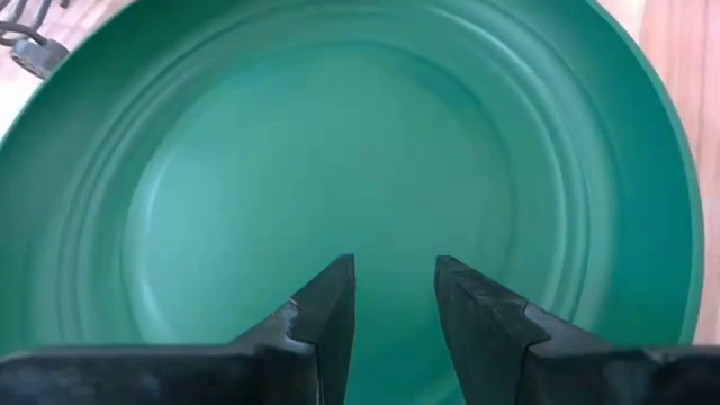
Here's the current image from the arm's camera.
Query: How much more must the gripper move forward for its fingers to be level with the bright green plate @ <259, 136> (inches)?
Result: ~3.0 in
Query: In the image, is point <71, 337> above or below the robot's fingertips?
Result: below
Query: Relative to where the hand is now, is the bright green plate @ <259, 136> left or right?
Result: left
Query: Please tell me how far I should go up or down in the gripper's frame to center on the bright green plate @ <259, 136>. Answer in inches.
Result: up: 1.1 in
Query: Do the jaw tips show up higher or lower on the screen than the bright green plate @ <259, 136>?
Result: lower
